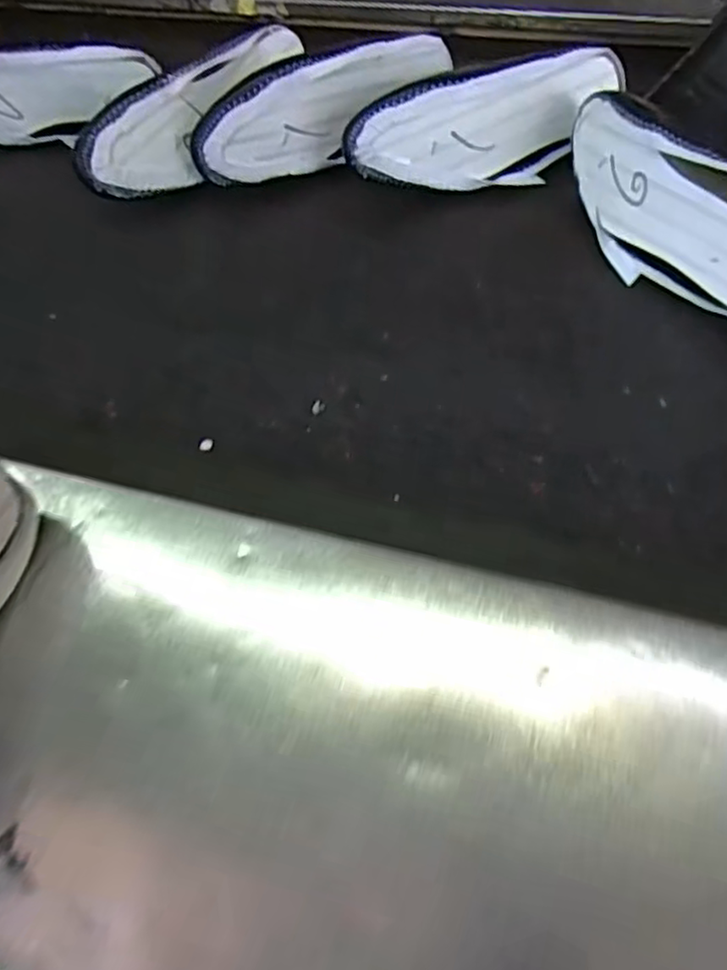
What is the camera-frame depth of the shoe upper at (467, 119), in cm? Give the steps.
Edge pixels: (343, 149), (624, 88)
Real span across the line of sight ~ 26.0 cm
Apparent span = sqrt((624 - 343)**2 + (149 - 88)**2) = 288 px
Focal length ~ 650 px
Depth = focal length * real span / apparent span = 650 * 26.0 / 288 = 58.7 cm
